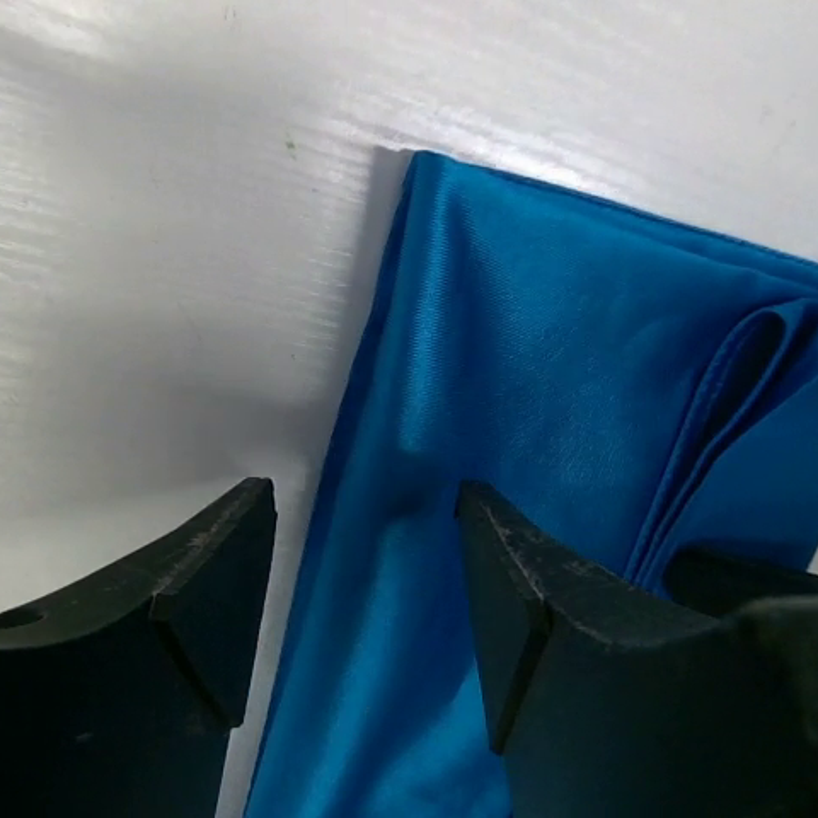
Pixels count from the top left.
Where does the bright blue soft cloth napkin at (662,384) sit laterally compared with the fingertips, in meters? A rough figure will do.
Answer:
Right: 0.08 m
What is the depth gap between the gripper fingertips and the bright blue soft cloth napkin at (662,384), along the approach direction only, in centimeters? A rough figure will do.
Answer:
4 cm
